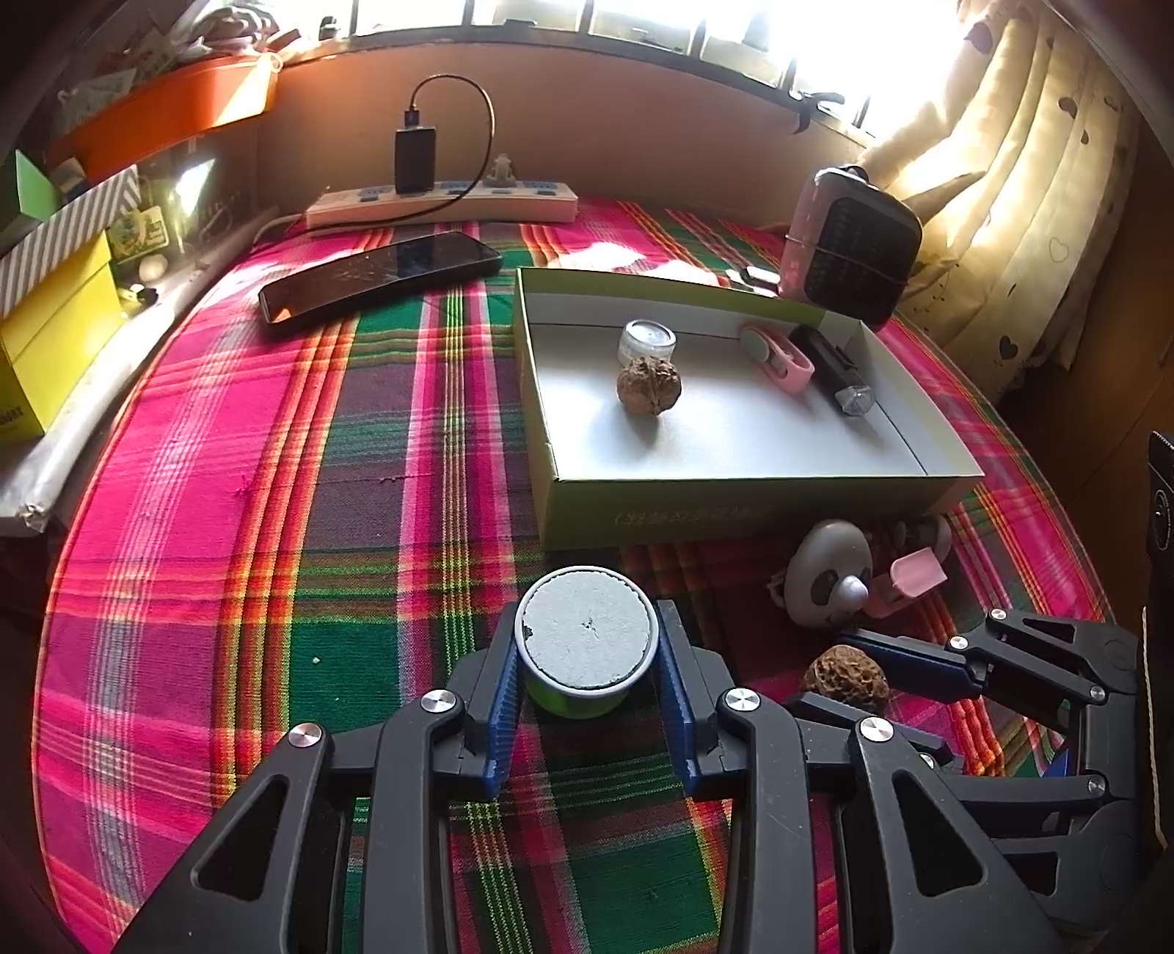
**Question:** Give three numbers, x, y, z, in m: the position of the wrinkled brown walnut relative to the camera, with axes x right, y down, z forward.
**Answer:** (0.026, -0.047, 0.184)

**Question:** Tell me the coordinates of the black cylinder in the camera's frame of reference, where the axes are x right, y down, z forward, in m.
**Answer:** (0.150, -0.079, 0.238)

**Question:** Report x, y, z in m for the pink clip, relative to the camera, with axes x right, y down, z forward.
**Answer:** (0.112, -0.084, 0.241)

**Question:** Find the cream power strip in the camera frame (x right, y down, z forward) and report its coordinates in m.
**Answer:** (-0.128, -0.255, 0.324)

**Question:** Hey, could you tell me where the grey-white lid sits relative to the gripper camera? Give me x, y, z in m, with the axes defined as x right, y down, z forward.
**Answer:** (-0.001, 0.033, 0.101)

**Question:** Where in 3D space is the black phone, relative to the camera? Use the camera axes x right, y down, z forward and give the answer in m.
**Answer:** (-0.125, -0.132, 0.231)

